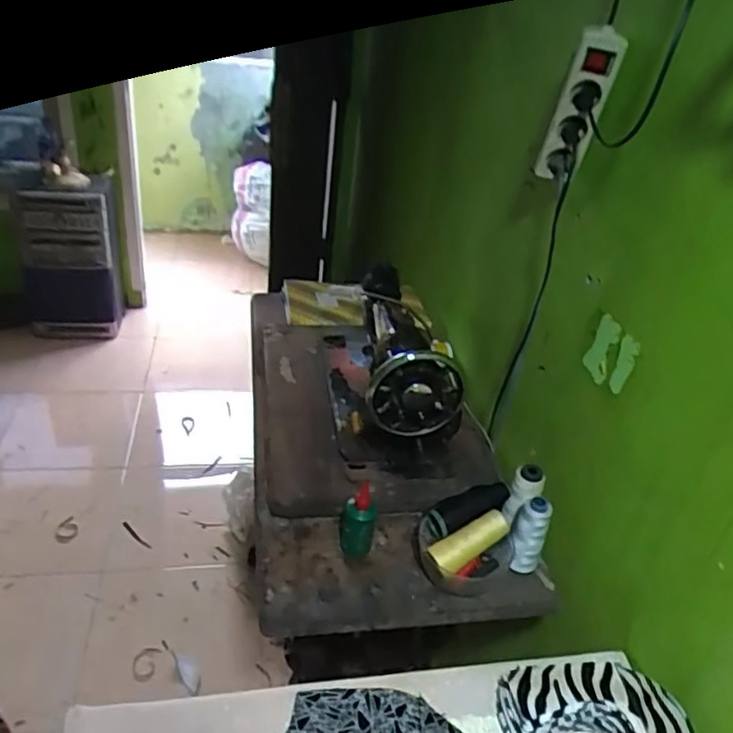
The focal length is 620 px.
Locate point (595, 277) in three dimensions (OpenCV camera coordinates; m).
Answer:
(0.301, -0.117, 0.819)

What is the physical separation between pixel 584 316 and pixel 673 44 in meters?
0.352

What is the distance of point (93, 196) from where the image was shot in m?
2.007

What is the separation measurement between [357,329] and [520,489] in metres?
0.589

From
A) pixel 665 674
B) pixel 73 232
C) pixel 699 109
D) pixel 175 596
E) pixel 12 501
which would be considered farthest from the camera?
pixel 73 232

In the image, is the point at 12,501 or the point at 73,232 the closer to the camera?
the point at 12,501

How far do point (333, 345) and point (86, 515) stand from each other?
1.001 metres

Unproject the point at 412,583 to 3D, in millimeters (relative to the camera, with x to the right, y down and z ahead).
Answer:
(60, 282, 811)

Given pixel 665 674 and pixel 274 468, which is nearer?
pixel 665 674

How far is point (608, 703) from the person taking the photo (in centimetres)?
62.7

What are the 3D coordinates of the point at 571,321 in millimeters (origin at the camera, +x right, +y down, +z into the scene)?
(290, -63, 883)

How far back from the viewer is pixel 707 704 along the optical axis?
618 mm

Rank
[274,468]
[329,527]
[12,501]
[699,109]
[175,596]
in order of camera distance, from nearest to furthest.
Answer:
[699,109] → [329,527] → [274,468] → [175,596] → [12,501]

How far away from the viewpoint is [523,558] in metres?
0.819

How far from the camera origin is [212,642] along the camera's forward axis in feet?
4.920

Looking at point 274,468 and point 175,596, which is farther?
point 175,596

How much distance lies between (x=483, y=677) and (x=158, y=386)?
6.023 feet

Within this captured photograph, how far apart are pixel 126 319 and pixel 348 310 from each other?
4.807 ft

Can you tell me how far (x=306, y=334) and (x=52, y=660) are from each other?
3.113 ft

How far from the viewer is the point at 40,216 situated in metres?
2.081

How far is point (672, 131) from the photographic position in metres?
0.644

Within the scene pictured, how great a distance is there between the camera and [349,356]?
3.899 ft

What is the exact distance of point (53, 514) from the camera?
68.01 inches
